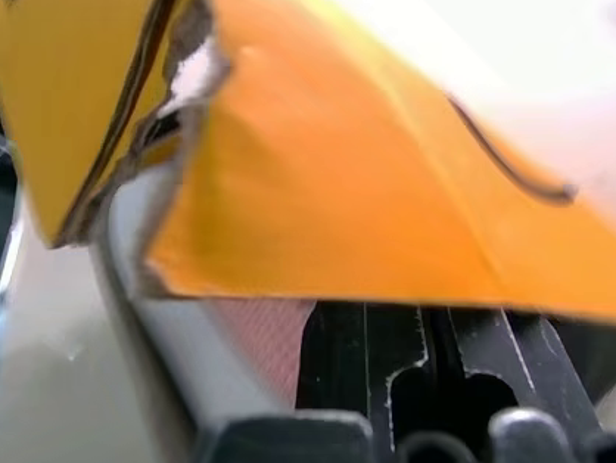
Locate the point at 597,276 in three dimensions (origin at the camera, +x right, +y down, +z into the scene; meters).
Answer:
(0.051, 0.008, 0.099)

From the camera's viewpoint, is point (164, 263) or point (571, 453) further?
point (164, 263)

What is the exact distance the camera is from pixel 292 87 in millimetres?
81

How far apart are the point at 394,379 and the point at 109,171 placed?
0.240 ft

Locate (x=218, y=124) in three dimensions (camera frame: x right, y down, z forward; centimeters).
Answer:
(-1.1, -1.4, 7.6)

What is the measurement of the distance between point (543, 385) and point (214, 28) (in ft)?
0.213

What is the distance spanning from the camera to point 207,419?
0.189 meters

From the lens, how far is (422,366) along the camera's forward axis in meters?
0.062

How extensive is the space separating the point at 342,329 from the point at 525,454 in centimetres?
2.5

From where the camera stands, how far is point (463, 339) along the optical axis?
0.065 m

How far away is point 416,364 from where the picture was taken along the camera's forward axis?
62mm

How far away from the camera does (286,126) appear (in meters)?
0.078

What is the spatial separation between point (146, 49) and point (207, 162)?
0.121 ft

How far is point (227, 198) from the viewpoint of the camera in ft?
0.236

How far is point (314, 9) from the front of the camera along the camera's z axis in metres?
0.093

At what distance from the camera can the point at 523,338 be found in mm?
66

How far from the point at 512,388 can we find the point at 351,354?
0.017 m

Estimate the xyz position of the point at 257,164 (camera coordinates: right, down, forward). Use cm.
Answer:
(-0.6, -0.8, 7.4)
